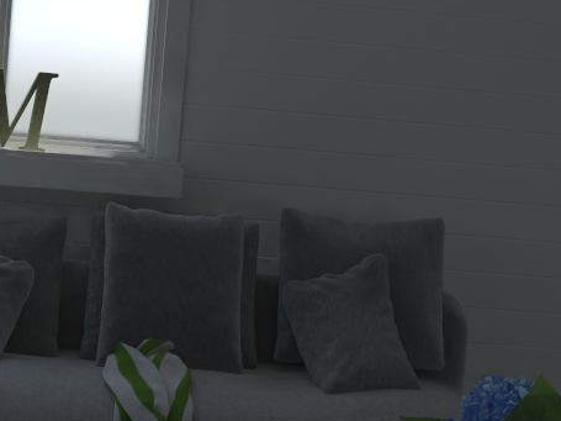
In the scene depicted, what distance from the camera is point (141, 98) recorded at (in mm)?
4406

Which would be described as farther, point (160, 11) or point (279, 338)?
point (160, 11)

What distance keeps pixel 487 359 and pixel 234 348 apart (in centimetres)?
138

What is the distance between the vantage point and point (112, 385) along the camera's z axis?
130 inches

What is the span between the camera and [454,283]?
15.2ft

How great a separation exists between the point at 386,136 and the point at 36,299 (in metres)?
1.60

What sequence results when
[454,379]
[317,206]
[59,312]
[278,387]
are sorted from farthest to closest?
[317,206] > [454,379] > [59,312] > [278,387]

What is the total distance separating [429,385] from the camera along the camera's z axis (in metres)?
3.93

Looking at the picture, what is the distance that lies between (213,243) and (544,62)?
1.69m

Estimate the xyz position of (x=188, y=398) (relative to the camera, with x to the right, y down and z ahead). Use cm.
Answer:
(-28, 56, 328)

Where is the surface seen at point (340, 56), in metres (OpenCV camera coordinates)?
(0.24, -0.62, 4.47)

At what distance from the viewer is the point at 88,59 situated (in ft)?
14.3

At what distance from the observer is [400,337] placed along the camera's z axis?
13.1 feet

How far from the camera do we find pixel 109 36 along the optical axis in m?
4.37

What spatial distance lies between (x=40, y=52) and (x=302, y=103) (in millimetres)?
1080

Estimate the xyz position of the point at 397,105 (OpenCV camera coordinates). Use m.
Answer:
(0.47, -0.43, 4.53)

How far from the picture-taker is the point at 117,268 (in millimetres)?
3742

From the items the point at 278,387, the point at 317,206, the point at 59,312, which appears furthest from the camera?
the point at 317,206

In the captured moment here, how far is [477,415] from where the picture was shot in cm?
132

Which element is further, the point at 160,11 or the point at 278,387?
the point at 160,11

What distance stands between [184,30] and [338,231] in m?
1.02

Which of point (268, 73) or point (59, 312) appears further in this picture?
point (268, 73)

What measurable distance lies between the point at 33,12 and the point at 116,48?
360mm
